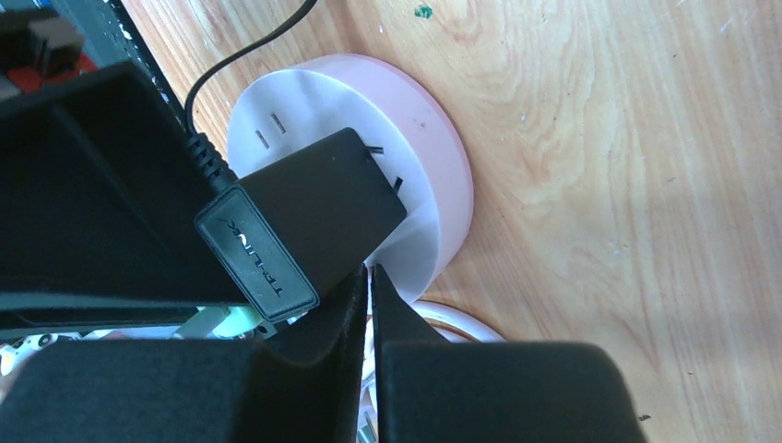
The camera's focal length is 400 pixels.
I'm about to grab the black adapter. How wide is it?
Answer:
Roughly 3.4 cm
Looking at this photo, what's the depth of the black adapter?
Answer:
Roughly 9.9 cm
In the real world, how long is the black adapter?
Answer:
Roughly 5.3 cm
